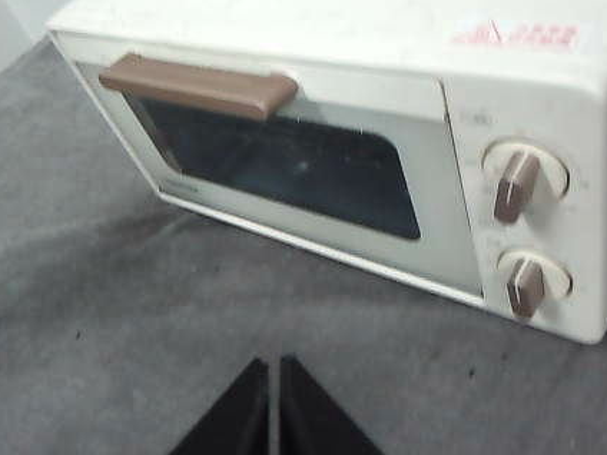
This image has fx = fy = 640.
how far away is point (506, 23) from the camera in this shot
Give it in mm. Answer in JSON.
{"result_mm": 272}
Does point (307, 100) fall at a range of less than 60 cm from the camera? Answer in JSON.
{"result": true}
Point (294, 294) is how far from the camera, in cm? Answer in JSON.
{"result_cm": 47.3}
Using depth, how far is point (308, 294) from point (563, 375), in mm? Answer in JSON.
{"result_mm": 174}
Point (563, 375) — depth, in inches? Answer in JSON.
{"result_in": 14.9}
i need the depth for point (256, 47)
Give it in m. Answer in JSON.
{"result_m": 0.324}
